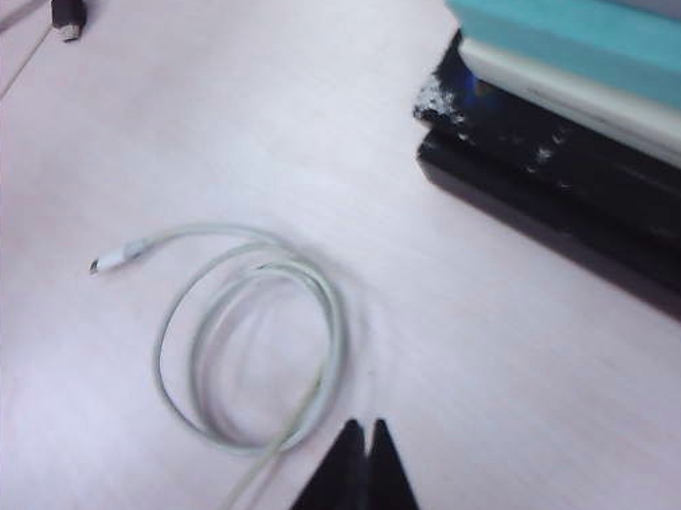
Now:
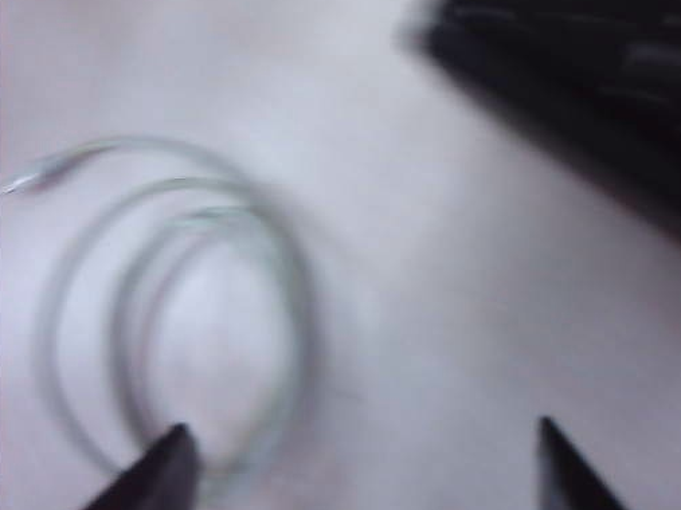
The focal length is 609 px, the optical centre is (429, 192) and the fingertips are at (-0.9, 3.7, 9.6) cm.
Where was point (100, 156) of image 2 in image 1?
[174, 241]
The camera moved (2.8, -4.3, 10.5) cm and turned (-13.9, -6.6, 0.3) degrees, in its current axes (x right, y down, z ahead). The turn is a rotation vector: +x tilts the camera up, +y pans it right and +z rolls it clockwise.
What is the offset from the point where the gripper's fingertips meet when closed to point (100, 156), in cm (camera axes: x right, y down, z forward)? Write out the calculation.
In image 1: (174, 241)
Lens distortion: small
Corrected for the turn = (174, 241) rotated by (13.9, 6.6, -0.3) degrees = (251, 94)
Disparity in x = 251 − 100 = 151 px
Pixels from centre = 251 − 429 = -178 px
Depth = (focal length × move right − pixels from centre × move ahead) ÷ disparity = (609 × 2.8 − (-178) × 10.5) ÷ 151 = (1705.2 − (-1869)) ÷ 151 = 3574.2 ÷ 151 = 23.7 cm
Right of the camera = (x − centre x) × depth ÷ focal length = (100 − 429) × 23.7 ÷ 609 = -12.8 cm
Down from the camera = (y − centre y) × depth ÷ focal length = (156 − 192) × 23.7 ÷ 609 = -1.4 cm
From the fingertips = (right, down, depth) − fingertips = (-12.8, -1.4, 23.7) − (-0.9, 3.7, 9.6) = (-11.9, -5.1, 14.1) cm
Would the fingertips close on that exact spot? no
